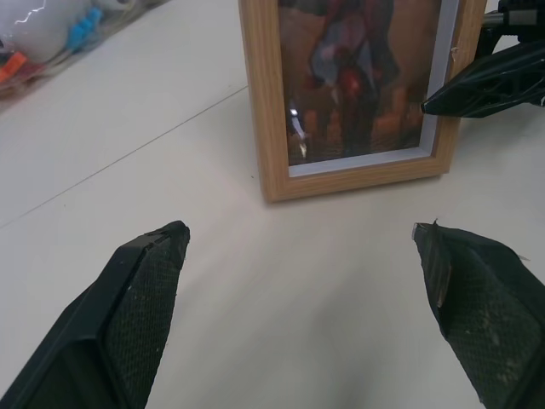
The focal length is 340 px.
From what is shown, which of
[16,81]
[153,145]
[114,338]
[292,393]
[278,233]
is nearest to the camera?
[114,338]

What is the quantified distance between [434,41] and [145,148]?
0.693 ft

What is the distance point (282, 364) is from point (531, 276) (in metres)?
0.104

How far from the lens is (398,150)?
0.203 metres

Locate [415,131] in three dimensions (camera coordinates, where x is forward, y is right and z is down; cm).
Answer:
(19.7, 8.5, -4.4)

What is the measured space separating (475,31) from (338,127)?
79 mm

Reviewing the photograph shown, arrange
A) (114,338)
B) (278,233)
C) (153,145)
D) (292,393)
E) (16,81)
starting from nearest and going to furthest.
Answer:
(114,338)
(292,393)
(278,233)
(153,145)
(16,81)

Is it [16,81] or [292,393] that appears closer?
[292,393]

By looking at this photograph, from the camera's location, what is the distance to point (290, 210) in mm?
202

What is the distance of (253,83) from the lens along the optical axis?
16.7cm

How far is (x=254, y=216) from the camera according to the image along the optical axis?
7.92 inches

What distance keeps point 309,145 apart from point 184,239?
0.113 meters

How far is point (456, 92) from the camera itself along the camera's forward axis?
0.551 ft

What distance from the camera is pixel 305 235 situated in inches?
7.46

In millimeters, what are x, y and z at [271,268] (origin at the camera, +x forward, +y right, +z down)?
(177, -1, 33)

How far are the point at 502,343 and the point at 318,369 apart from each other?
9.0cm

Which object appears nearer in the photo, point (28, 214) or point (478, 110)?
point (478, 110)

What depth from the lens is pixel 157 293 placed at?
78 mm

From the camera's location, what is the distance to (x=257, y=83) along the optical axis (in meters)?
0.167

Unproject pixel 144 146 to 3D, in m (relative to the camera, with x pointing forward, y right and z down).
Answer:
(0.268, -0.103, -0.048)

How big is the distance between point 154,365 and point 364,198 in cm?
15.7

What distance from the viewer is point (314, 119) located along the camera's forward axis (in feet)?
0.614

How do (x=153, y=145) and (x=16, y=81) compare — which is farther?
(x=16, y=81)
